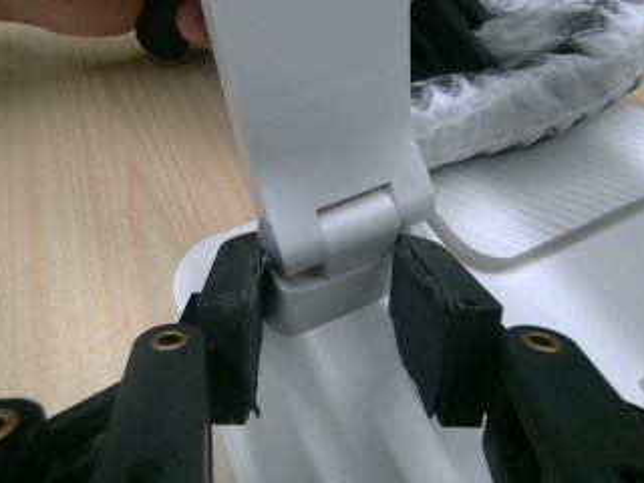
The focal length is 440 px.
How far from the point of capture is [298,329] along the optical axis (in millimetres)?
94

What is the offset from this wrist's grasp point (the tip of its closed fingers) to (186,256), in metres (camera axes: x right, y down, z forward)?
(-0.044, -0.002, 0.025)

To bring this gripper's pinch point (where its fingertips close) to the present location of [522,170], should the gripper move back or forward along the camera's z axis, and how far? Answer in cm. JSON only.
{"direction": "forward", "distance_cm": 2.4}

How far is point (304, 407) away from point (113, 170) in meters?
0.12

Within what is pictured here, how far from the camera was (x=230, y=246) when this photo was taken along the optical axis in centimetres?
8.9

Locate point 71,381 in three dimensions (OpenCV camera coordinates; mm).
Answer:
(-68, 38, 114)

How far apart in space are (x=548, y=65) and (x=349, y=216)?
8.3 centimetres

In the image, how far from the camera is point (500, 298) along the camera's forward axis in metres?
0.12

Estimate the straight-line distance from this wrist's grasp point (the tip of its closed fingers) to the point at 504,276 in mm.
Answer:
48

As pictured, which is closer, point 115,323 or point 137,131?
point 115,323

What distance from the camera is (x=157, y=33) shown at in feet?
0.60

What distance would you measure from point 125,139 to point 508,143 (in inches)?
5.54

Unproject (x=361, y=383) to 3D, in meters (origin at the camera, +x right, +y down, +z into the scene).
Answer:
(0.008, 0.030, 0.093)

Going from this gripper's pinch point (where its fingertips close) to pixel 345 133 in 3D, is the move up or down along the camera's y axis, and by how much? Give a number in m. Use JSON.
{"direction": "up", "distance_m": 0.025}

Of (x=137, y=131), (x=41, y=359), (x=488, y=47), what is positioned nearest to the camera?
(x=41, y=359)

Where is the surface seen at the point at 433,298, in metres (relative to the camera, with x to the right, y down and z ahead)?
(0.018, 0.009, 0.072)

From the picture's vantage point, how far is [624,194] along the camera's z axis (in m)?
0.13

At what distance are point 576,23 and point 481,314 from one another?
0.11 m

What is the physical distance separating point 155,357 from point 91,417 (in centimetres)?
1.3

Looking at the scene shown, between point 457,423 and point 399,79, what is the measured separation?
0.06m

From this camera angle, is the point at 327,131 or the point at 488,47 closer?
the point at 327,131

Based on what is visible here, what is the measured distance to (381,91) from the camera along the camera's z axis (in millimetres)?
75

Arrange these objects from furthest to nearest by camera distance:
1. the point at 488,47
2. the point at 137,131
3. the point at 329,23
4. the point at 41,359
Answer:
1. the point at 137,131
2. the point at 488,47
3. the point at 41,359
4. the point at 329,23

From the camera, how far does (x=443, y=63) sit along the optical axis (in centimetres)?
13.5

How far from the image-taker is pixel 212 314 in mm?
68

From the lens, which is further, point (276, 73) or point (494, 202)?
point (494, 202)

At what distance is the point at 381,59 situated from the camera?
0.239 ft
